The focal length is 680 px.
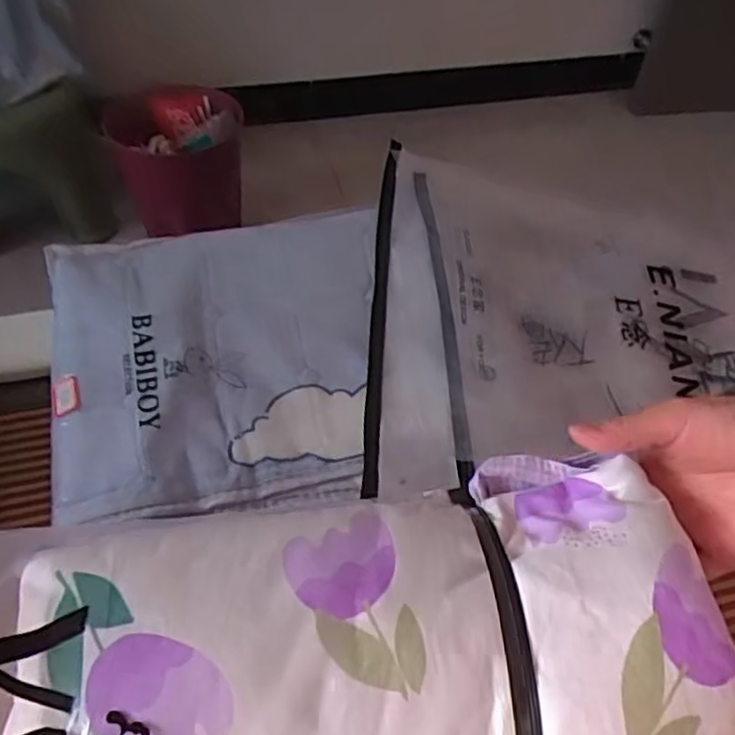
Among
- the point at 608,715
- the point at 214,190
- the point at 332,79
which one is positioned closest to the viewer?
the point at 608,715

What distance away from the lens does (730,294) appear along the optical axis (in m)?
0.633

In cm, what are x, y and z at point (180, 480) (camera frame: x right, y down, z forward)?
(-12.6, 7.6, 46.2)

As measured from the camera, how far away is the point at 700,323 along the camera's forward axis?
1.964 feet

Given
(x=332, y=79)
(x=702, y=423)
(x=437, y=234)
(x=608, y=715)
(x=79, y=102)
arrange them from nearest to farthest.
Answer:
1. (x=608, y=715)
2. (x=702, y=423)
3. (x=437, y=234)
4. (x=79, y=102)
5. (x=332, y=79)

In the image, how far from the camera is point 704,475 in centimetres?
36.3

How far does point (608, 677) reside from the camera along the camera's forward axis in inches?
11.46

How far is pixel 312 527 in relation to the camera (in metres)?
0.357

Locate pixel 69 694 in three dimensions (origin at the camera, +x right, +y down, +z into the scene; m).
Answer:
(-0.132, 0.145, 0.303)

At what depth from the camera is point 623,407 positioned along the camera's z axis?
1.760 feet

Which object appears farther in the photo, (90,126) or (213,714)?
(90,126)

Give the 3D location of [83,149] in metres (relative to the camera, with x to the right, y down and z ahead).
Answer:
(-0.585, -0.451, 1.408)

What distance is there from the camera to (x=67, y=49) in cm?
157.3

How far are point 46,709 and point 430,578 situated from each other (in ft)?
0.592

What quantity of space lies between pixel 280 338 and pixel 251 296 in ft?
0.147

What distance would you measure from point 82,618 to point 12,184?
1.263 meters

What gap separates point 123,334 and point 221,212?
873 mm

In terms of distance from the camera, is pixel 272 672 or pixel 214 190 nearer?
pixel 272 672

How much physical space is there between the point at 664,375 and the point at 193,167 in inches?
36.96

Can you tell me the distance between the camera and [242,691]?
29.8cm

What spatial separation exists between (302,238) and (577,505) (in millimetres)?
325

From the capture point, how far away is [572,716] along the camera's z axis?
288mm

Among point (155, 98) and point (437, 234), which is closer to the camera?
point (437, 234)
